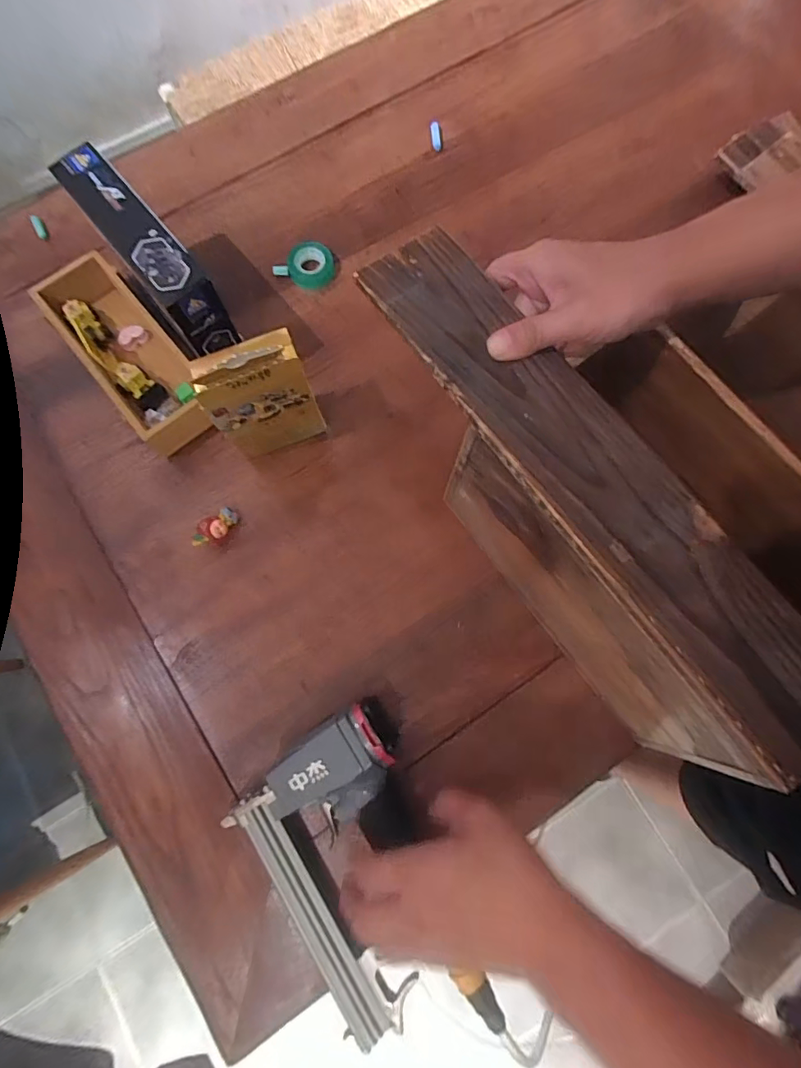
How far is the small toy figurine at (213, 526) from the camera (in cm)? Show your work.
Edge pixels: (192, 541), (239, 515)
Real size ≈ 5.4 cm
Apparent size = √((239 - 192)² + (541 - 515)²) = 54 px
Focal length ≈ 490 px
Depth = focal length · real size / apparent size = 490 · 5.4 / 54 = 49.0 cm
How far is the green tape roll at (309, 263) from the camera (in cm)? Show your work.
Edge pixels: (287, 265), (336, 266)
Real size ≈ 5.8 cm
Apparent size = √((336 - 287)² + (266 - 265)²) = 49 px
Depth = focal length · real size / apparent size = 490 · 5.8 / 49 = 58.0 cm
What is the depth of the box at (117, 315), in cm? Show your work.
Edge pixels: (62, 268), (196, 438)
Real size ≈ 23.2 cm
Apparent size = √((196 - 62)² + (438 - 268)²) = 216 px
Depth = focal length · real size / apparent size = 490 · 23.2 / 216 = 52.6 cm
